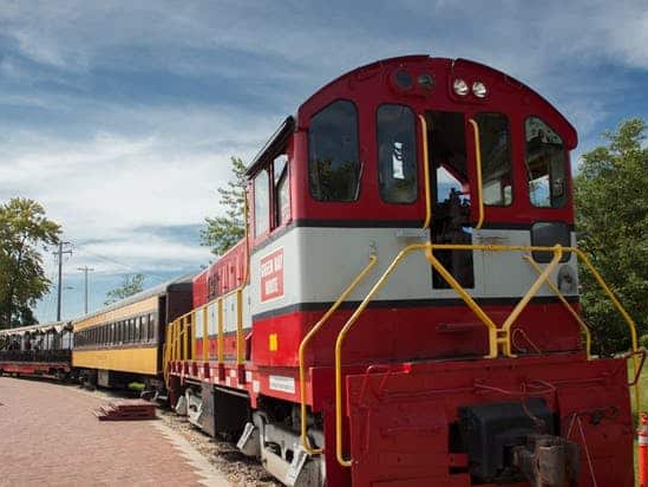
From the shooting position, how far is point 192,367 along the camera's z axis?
12487 mm

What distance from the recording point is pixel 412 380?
5.42 meters

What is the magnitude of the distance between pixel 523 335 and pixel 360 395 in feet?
6.67

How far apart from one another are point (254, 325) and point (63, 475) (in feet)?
12.7

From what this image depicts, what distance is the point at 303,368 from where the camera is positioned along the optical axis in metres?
5.72

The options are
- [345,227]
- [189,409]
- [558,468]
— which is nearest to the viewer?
[558,468]

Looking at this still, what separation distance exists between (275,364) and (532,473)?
100 inches

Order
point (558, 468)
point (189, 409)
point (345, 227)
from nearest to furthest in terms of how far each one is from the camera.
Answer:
point (558, 468)
point (345, 227)
point (189, 409)

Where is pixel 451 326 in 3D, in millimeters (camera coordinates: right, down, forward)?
(1139, 744, 6323)

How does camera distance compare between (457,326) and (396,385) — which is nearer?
(396,385)

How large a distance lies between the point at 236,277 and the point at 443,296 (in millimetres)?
4936

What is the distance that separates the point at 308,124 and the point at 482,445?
119 inches

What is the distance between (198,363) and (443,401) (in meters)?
6.99

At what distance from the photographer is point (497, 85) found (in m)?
6.79

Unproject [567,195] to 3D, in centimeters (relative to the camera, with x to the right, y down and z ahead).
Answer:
(237, -47, 690)

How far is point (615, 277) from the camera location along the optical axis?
43.8 feet

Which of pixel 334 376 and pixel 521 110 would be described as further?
pixel 521 110

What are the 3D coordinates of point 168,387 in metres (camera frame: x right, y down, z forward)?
(-3.63, 3.34, 16.42)

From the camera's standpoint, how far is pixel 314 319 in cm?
603

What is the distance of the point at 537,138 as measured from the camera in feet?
22.7

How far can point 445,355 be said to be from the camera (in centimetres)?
638

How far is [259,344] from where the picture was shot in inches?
285

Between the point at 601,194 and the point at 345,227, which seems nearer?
the point at 345,227
